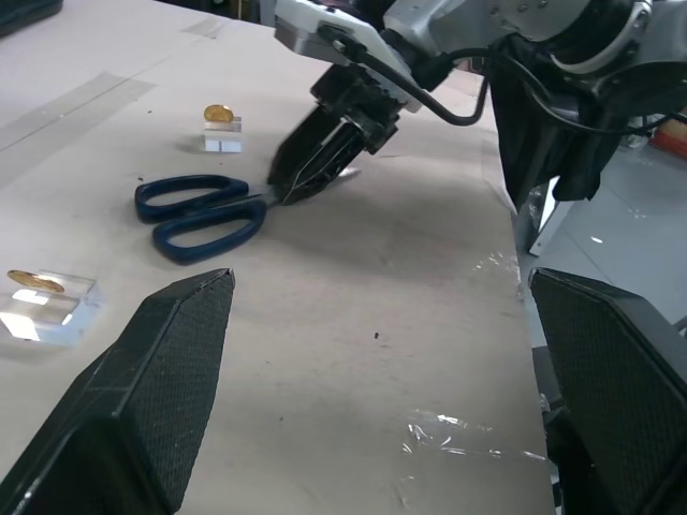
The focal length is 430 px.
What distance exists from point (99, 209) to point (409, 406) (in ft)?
0.74

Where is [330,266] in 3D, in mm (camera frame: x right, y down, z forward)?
(-8, 4, 264)

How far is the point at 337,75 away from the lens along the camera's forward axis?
0.881 feet

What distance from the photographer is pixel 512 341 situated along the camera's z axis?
0.25 metres

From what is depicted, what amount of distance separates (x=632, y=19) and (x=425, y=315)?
22.5 centimetres

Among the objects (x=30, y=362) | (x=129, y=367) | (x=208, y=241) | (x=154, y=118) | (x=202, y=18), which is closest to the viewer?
(x=129, y=367)

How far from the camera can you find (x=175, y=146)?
338mm

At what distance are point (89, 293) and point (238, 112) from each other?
24.5 cm

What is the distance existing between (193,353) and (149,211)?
0.22 m

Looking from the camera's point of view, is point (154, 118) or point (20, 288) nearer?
point (20, 288)

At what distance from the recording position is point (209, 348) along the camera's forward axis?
86 millimetres

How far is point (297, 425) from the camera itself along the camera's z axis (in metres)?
0.19

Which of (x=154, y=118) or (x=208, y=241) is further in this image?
(x=154, y=118)

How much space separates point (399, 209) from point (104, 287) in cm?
20.3

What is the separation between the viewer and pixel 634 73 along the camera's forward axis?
0.27 metres

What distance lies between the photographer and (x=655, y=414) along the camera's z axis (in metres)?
0.06

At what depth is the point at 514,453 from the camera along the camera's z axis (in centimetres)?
19.5

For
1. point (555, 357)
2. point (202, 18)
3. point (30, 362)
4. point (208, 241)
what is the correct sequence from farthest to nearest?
point (202, 18) → point (208, 241) → point (30, 362) → point (555, 357)

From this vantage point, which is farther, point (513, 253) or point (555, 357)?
point (513, 253)

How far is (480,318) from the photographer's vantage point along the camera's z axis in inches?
10.03

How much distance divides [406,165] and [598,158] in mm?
638

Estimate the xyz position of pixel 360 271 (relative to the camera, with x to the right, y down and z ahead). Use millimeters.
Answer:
(11, 8, 265)

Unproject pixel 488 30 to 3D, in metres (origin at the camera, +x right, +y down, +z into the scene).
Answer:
(0.096, -0.151, 0.274)
